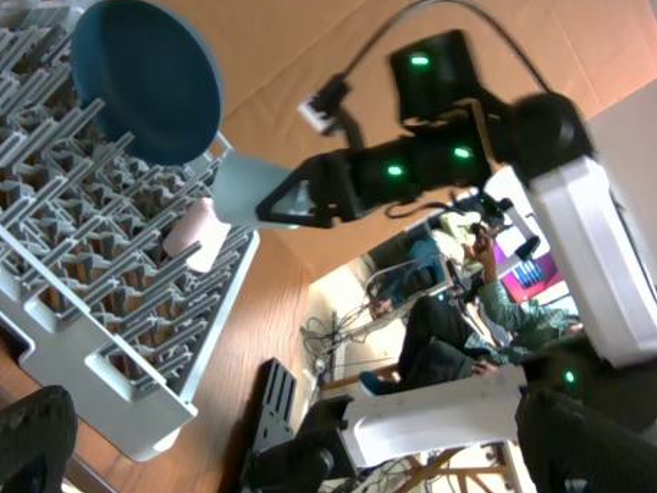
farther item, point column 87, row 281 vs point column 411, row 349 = Point column 411, row 349.
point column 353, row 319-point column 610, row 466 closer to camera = Point column 610, row 466.
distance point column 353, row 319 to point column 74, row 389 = 119 in.
